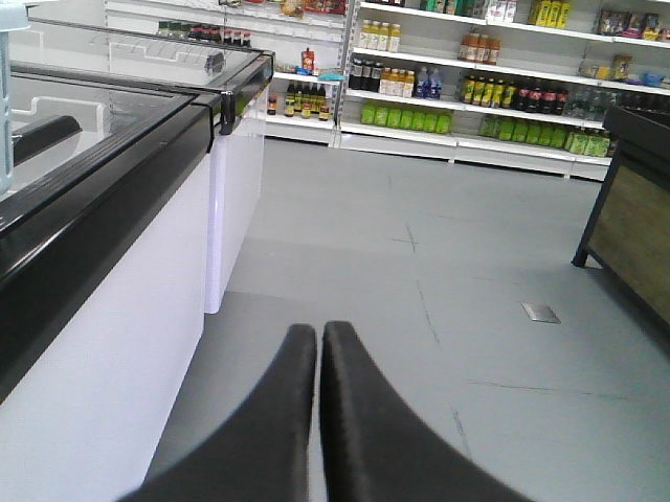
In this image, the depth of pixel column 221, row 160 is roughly 39.9 inches.
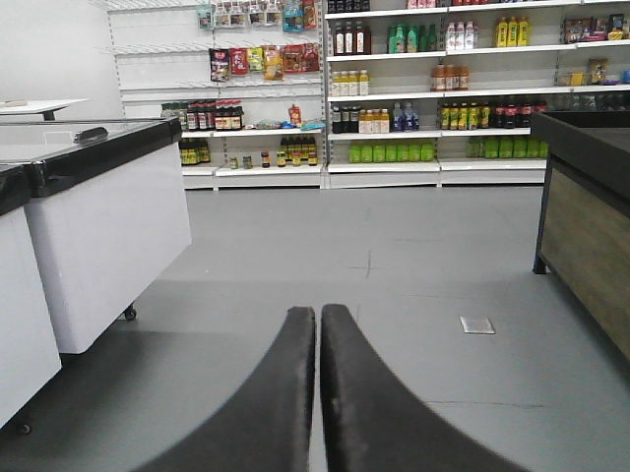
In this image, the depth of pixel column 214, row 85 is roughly 159.8 inches.
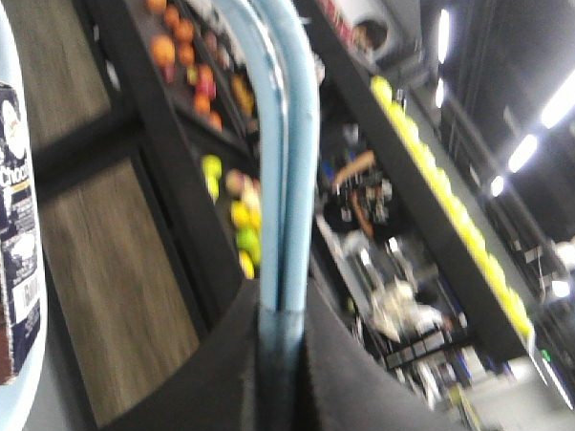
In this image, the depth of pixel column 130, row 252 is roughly 57.1 inches.
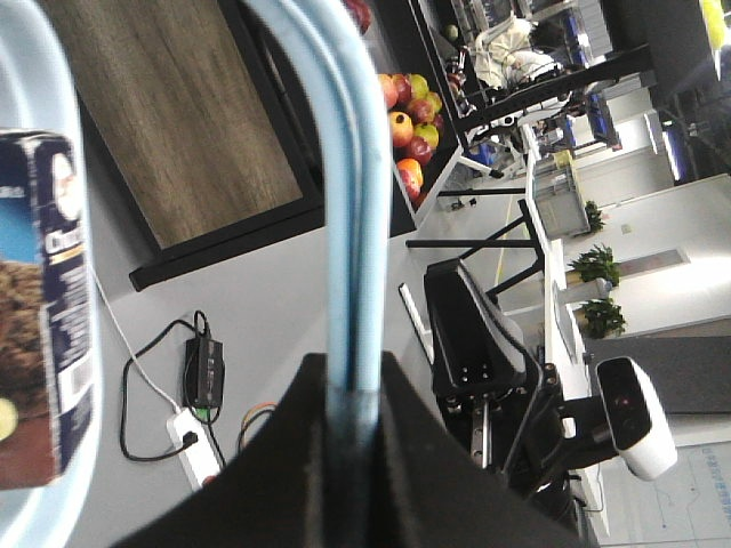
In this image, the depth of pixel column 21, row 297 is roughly 7.7 inches.
